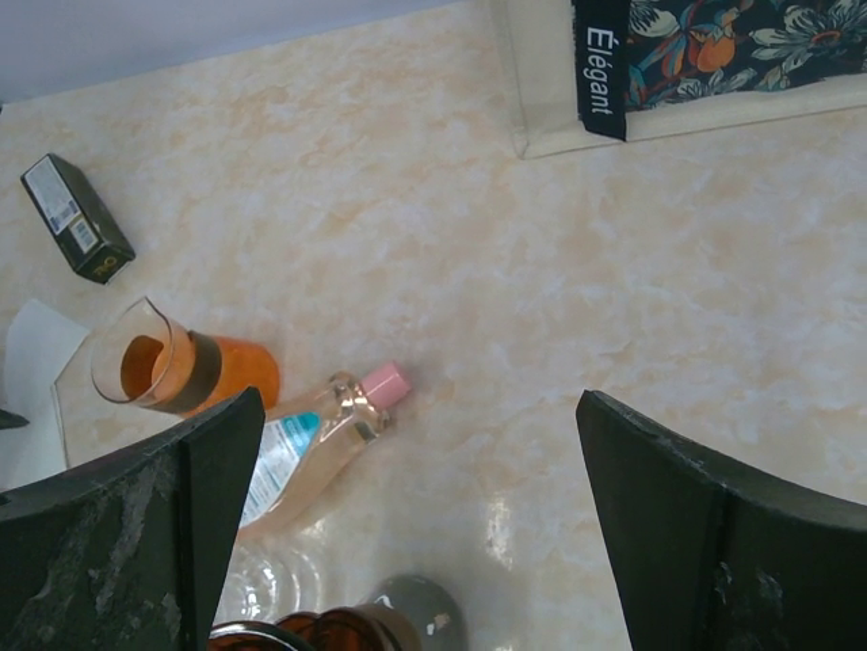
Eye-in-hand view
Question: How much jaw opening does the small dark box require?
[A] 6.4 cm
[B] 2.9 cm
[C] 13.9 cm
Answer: [A] 6.4 cm

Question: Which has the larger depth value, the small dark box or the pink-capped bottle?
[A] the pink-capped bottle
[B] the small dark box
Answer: [B] the small dark box

